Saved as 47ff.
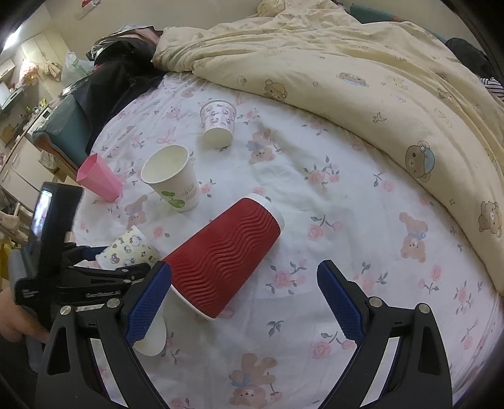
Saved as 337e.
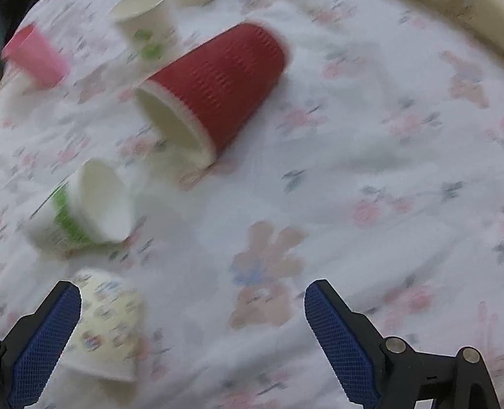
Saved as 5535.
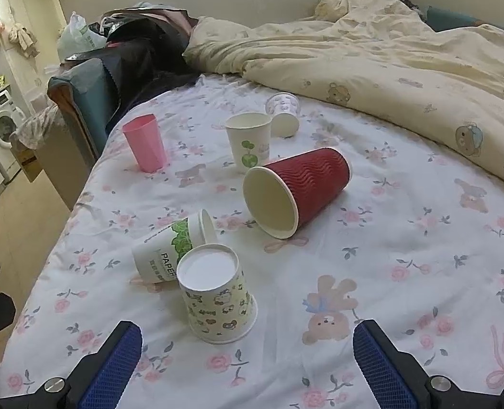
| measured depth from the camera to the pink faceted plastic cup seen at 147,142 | 479 millimetres |
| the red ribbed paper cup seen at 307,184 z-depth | 312 millimetres |
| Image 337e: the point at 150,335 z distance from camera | 203 millimetres |
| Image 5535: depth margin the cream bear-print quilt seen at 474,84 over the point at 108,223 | 79 millimetres |
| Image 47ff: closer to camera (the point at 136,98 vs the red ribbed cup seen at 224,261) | the red ribbed cup seen at 224,261 |
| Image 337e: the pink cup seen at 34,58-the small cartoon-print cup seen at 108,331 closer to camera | the small cartoon-print cup |
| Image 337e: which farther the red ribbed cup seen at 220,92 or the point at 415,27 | the point at 415,27 |
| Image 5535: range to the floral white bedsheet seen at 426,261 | 270 millimetres |
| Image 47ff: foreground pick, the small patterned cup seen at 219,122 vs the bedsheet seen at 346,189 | the bedsheet |
